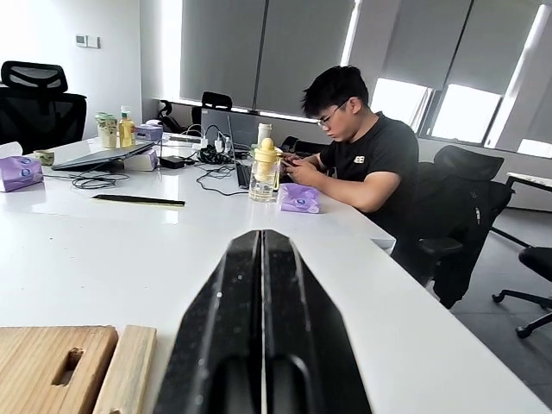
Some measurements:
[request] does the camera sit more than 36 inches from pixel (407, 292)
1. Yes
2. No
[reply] 2
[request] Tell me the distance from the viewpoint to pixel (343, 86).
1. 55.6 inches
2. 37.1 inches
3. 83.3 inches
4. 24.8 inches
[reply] 2
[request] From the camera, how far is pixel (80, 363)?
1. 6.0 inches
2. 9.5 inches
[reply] 2
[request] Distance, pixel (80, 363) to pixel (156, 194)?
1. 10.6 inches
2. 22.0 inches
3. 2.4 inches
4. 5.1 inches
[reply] 2
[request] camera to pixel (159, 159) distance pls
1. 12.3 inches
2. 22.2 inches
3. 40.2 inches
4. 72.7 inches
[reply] 3
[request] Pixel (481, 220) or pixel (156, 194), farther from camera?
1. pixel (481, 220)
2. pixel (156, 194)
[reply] 1
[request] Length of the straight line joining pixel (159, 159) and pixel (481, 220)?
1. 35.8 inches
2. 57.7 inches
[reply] 2
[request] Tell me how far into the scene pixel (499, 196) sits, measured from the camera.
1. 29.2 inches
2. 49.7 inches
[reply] 2
